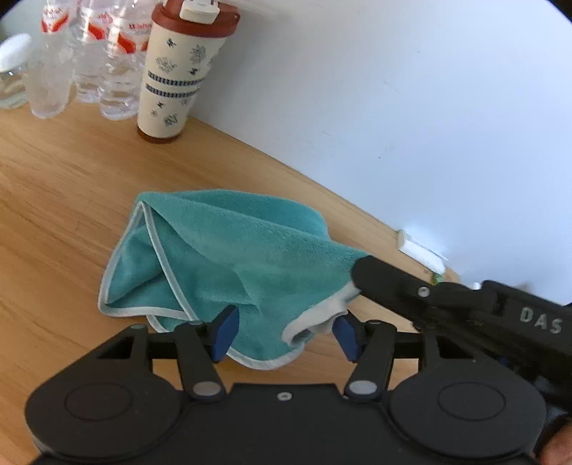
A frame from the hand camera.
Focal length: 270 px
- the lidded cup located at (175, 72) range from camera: 19.8 centimeters
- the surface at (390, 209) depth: 41.7 centimeters
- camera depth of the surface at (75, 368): 5.2 centimeters
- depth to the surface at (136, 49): 19.3 centimeters
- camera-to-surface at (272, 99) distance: 29.9 centimeters
